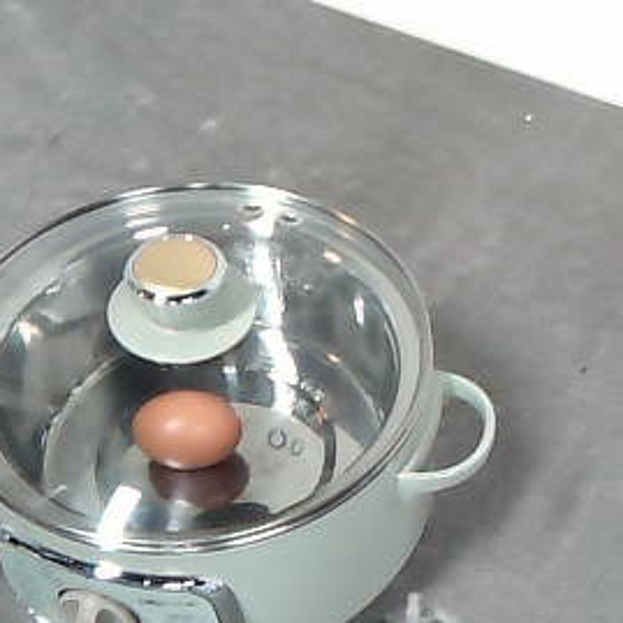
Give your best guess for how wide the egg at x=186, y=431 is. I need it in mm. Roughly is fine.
58
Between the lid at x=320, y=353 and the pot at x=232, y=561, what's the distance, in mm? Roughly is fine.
177
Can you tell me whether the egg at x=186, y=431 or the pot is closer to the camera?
pot
